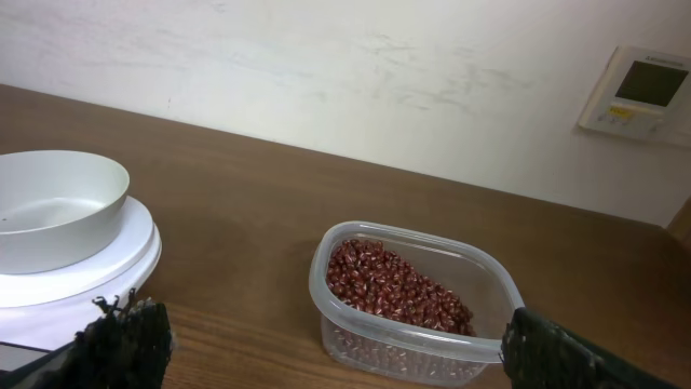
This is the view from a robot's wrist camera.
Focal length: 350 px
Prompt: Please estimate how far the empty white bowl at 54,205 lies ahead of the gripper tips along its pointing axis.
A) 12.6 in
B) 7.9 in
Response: B) 7.9 in

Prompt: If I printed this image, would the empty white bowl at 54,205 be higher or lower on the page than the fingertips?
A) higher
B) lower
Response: A) higher

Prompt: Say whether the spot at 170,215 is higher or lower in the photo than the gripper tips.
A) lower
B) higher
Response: B) higher

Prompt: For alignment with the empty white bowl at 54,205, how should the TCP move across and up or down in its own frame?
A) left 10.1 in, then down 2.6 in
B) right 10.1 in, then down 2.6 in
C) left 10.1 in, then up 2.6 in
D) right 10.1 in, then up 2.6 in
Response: A) left 10.1 in, then down 2.6 in

